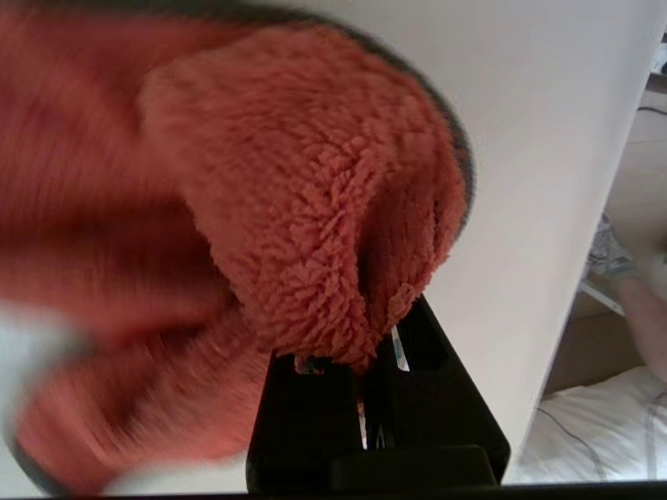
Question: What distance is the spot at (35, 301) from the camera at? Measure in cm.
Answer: 12.5

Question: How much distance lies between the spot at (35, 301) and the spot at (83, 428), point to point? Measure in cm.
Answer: 4.7

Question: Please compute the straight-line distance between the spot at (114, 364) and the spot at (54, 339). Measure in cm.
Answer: 2.2

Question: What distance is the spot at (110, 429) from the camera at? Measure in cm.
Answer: 13.9

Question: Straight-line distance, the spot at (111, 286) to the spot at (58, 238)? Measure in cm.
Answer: 1.9

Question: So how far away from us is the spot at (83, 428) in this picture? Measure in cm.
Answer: 14.1

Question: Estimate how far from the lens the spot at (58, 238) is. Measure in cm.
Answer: 12.0

